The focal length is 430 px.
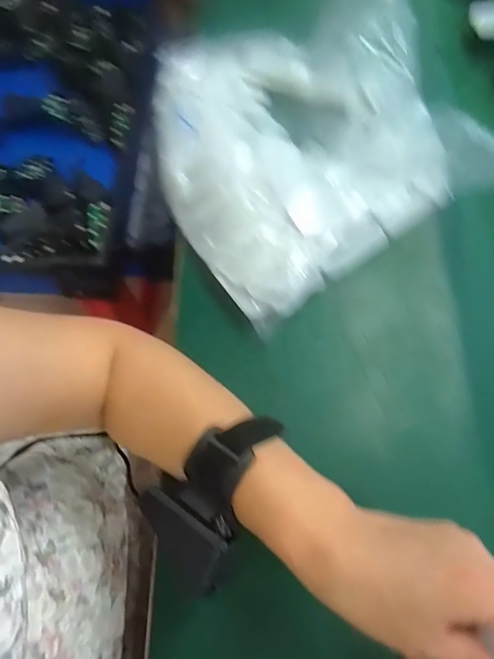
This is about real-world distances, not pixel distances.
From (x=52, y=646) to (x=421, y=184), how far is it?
468 millimetres

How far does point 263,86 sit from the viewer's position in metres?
0.45

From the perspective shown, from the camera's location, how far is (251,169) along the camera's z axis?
1.231 ft

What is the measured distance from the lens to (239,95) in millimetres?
418

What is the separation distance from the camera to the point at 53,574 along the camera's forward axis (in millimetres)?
319

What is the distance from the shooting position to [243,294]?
36.8cm

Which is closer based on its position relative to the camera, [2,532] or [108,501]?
[2,532]

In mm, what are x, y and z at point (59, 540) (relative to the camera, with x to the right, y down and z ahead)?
(-145, 163, 343)

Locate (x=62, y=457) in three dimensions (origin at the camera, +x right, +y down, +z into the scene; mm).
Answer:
(-180, 126, 435)

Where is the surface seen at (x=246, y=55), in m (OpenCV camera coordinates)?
(0.001, -0.273, 0.432)

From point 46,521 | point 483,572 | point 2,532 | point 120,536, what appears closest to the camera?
point 483,572

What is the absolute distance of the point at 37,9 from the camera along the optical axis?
0.71 metres

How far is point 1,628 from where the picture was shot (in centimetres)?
21.9

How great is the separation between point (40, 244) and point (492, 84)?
1.898 feet

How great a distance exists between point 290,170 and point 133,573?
15.22 inches

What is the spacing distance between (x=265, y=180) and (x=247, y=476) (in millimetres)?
252

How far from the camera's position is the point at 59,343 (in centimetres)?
27.4

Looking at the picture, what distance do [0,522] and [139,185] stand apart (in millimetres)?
577

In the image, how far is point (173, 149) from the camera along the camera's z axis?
15.21 inches

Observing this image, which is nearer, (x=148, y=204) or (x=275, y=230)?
(x=275, y=230)

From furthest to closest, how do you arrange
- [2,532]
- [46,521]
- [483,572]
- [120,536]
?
[120,536], [46,521], [2,532], [483,572]

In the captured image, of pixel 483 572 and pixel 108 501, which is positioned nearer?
pixel 483 572

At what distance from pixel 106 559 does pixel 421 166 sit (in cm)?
43.9
